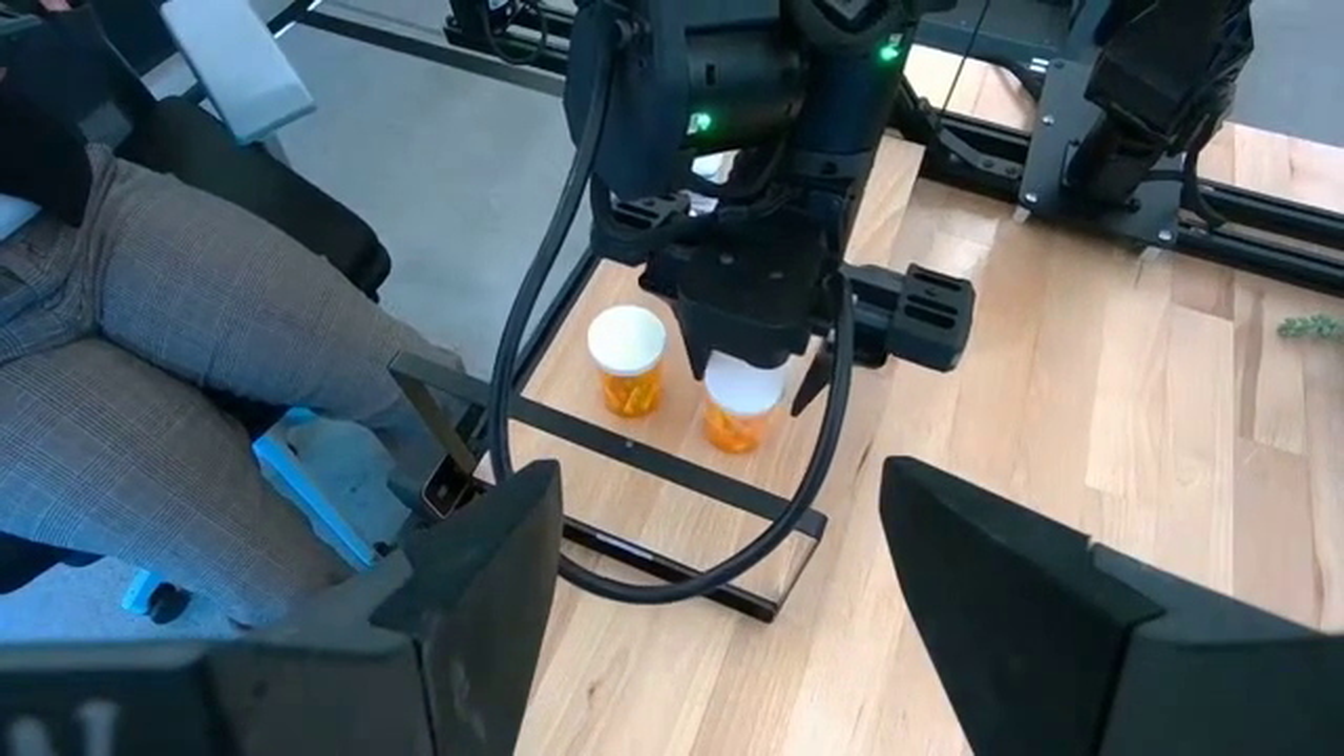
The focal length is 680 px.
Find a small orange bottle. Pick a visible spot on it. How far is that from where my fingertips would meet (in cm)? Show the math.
Where the fingertips would meet: pixel (738, 483), depth ~ 10.9 cm
Small orange bottle: pixel (626, 334), depth ~ 39.1 cm
Ahead = object depth - fingertip depth = 39.1 - 10.9 = 28.2 cm
Right of the fingertips ~ -3.7 cm
Down from the fingertips ~ -3.8 cm
Total distance = sqrt(ahead**2 + right**2 + down**2) = sqrt(28.2**2 + (-3.7)**2 + (-3.8)**2) = 28.7 cm
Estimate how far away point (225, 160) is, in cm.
73.7
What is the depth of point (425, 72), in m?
2.115
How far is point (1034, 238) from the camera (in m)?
0.577
